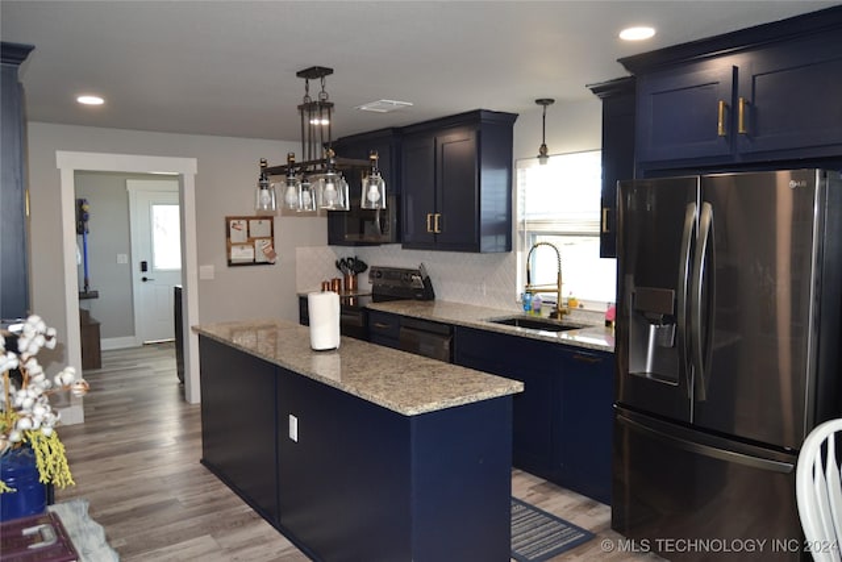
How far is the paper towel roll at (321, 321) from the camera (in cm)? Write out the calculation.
Edge pixels: (324, 291), (323, 351)
Physical size ≈ 29.8 cm
Apparent size = √((324 − 323)² + (351 − 291)²) = 60 px
Focal length ≈ 650 px
Distance from the camera = focal length × physical size ÷ apparent size = 650 × 29.8 ÷ 60 = 322.8 cm
